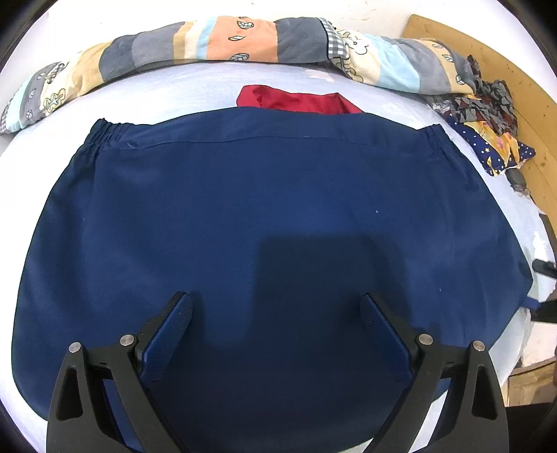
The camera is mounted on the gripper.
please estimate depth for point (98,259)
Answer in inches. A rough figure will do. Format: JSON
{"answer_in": 4}
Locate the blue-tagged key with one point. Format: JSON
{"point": null}
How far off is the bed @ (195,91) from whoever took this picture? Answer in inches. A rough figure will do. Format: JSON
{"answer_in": 11}
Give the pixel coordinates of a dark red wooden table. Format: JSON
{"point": null}
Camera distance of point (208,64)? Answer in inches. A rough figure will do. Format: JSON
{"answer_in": 15}
